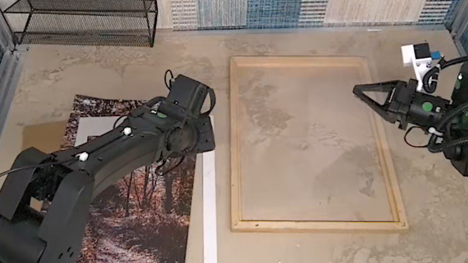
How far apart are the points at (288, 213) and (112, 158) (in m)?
0.489
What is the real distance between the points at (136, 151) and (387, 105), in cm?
43.5
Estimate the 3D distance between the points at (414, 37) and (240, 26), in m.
0.478
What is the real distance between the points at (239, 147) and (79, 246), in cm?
52.7
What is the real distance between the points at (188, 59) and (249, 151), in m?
0.302
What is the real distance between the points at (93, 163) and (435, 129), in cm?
51.4
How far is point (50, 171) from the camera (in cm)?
52.8
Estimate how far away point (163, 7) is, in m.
1.208
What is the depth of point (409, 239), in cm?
88.7
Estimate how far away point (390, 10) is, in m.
1.240
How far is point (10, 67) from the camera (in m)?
1.198
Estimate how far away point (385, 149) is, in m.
0.995
